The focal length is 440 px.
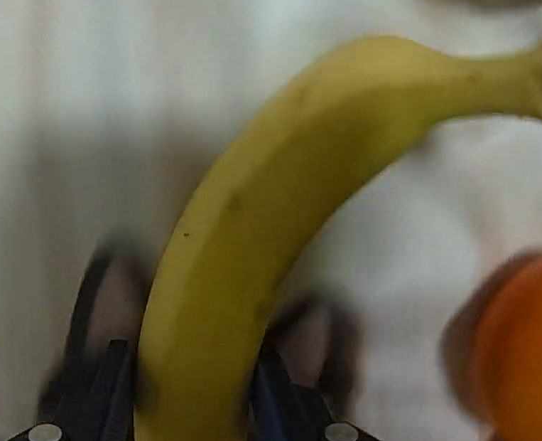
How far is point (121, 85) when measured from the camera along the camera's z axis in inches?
5.10

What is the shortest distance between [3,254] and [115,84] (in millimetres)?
77

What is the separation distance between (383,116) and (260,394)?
2.69 inches

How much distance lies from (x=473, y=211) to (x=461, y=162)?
0.015 m

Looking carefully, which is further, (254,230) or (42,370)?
(42,370)

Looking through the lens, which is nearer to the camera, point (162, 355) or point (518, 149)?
point (162, 355)

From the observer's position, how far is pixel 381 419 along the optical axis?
128 millimetres

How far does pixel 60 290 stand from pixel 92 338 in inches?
0.85

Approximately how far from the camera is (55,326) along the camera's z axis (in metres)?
0.139

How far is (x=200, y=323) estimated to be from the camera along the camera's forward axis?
0.304ft

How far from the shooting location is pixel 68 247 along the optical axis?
5.35 inches

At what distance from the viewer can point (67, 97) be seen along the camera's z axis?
132 mm

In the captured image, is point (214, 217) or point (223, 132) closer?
point (214, 217)

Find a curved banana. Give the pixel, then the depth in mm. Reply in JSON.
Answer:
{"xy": [257, 211], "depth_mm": 90}

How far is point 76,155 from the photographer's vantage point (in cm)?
13.3

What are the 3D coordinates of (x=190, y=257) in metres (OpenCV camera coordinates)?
(-0.017, 0.008, 0.094)

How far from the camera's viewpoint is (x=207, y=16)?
0.407 feet

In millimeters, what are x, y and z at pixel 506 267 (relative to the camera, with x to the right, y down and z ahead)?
(75, 14, 122)
